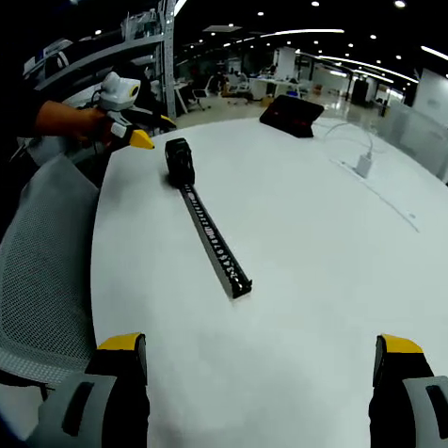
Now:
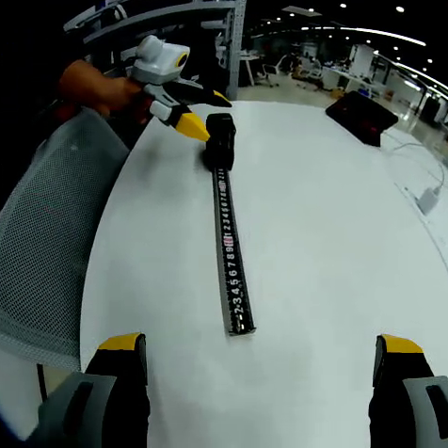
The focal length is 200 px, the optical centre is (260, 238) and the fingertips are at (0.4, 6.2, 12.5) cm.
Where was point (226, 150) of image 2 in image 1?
[187, 169]
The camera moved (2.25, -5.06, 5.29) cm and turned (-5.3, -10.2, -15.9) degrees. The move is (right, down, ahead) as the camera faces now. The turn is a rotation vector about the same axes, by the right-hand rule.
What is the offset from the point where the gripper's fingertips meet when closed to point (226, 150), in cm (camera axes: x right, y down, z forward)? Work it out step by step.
Match in image 1: (187, 169)
Lens distortion: too large to triangulate
Depth by eye ~ 28.6 cm
Right of the camera ~ -5.4 cm
Down from the camera ~ -13.8 cm
Offset = (right, down, depth) - fingertips = (-5.4, -13.8, 28.6) - (0.4, 6.2, 12.5) = (-5.8, -20.0, 16.1) cm
Between the fingers? no
